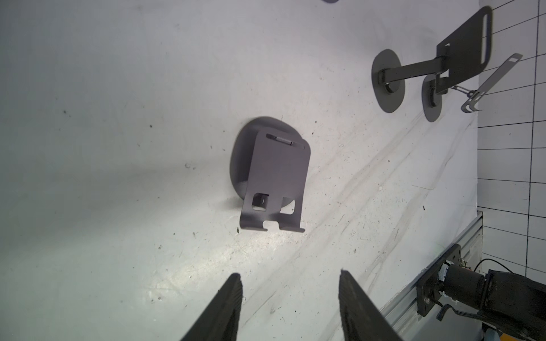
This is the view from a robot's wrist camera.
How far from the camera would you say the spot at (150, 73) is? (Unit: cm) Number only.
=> 13.4
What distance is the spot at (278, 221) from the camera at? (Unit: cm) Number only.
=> 17.5
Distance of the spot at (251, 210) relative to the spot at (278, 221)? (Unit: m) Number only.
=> 0.028
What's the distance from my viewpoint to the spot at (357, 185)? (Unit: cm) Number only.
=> 26.1
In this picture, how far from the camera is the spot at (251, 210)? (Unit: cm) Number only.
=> 16.4
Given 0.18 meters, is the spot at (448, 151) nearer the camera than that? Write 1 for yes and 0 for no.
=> 0
